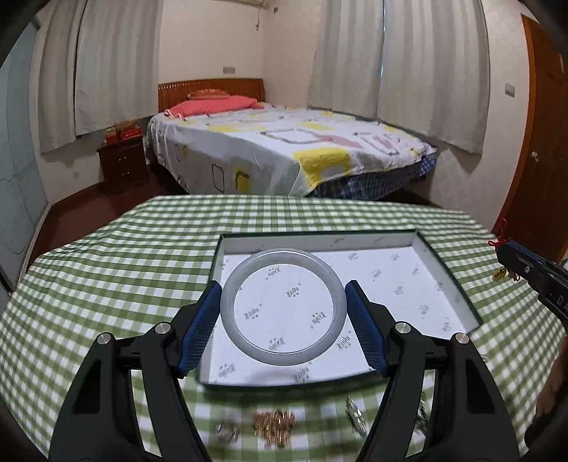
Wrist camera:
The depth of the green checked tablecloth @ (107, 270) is 26cm.
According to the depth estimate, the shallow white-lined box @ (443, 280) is 26cm from the camera.
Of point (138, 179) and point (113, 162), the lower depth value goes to point (113, 162).
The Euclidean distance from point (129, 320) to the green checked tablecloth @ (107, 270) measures 12cm.
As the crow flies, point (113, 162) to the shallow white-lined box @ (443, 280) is 220cm.
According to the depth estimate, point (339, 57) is 146cm from the camera.
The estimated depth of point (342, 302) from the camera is 11cm.
